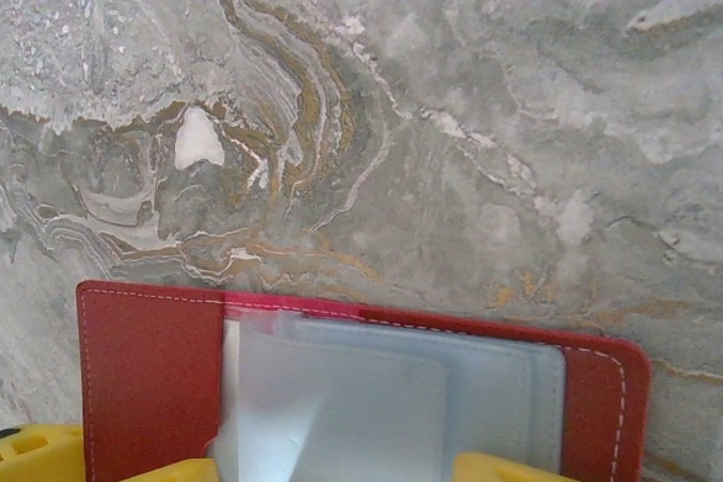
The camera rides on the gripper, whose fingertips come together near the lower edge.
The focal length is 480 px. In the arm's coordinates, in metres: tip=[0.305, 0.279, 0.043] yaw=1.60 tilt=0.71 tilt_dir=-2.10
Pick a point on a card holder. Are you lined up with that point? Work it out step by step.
Card holder: pixel (341, 422)
Spot straight below the gripper: (385, 446)
Gap right in the picture ≈ -0.011 m
Gap up in the picture ≈ 0.003 m
Picture right, in the arm's axes = (cos(yaw), sin(yaw)) = (cos(1.60), sin(1.60)) = (-0.029, 1.000)
Picture up, in the arm's axes = (-sin(yaw), cos(yaw)) = (-1.000, -0.029)
Move = gap right * picture right + gap up * picture up = -0.011 * (-0.029, 1.000) + 0.003 * (-1.000, -0.029) = (-0.003, -0.011) m
Target = tip + move = (0.305, 0.279) + (-0.003, -0.011) = (0.302, 0.268) m
Distance to move = sqrt((-0.003)^2 + (-0.011)^2) = 0.011 m
Lined up (within 0.02 m)? 0.011 < 0.02, so yes
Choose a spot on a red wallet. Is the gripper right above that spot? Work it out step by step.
Red wallet: pixel (149, 338)
Spot straight below the gripper: (385, 446)
Gap right in the picture ≈ -0.076 m
Gap up in the picture ≈ 0.018 m
Picture right, in the arm's axes = (cos(yaw), sin(yaw)) = (cos(1.60), sin(1.60)) = (-0.029, 1.000)
Picture up, in the arm's axes = (-sin(yaw), cos(yaw)) = (-1.000, -0.029)
Move = gap right * picture right + gap up * picture up = -0.076 * (-0.029, 1.000) + 0.018 * (-1.000, -0.029) = (-0.016, -0.077) m
Target = tip + move = (0.305, 0.279) + (-0.016, -0.077) = (0.289, 0.202) m
Distance to move = sqrt((-0.016)^2 + (-0.077)^2) = 0.079 m
Lined up (within 0.02 m)? 0.079 >= 0.02, so no
